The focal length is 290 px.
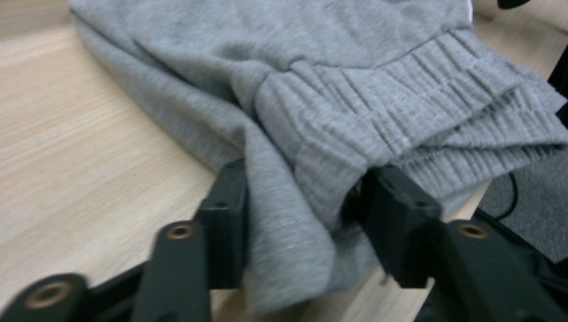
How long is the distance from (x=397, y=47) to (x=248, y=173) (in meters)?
0.090

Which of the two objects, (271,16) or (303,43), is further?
(271,16)

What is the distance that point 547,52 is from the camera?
0.227 m

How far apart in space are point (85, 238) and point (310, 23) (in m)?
0.137

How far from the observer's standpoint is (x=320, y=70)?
0.113 metres

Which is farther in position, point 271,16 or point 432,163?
point 271,16

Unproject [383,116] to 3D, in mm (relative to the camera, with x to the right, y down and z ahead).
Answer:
(34, -16, 100)

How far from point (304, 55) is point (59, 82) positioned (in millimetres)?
111

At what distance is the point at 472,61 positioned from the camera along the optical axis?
112 millimetres

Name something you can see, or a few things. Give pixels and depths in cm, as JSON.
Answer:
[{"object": "grey garment", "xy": [335, 101], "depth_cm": 10.3}]

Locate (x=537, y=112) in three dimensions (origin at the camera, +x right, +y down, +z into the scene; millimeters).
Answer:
(96, -19, 109)

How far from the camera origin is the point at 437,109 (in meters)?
0.104

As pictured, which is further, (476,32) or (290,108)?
(476,32)

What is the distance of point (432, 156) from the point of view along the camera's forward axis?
0.107 metres

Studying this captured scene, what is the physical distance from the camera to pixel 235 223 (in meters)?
0.069

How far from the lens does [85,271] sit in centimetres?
9.2

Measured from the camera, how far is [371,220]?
0.087 meters

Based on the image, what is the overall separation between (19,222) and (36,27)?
0.107m
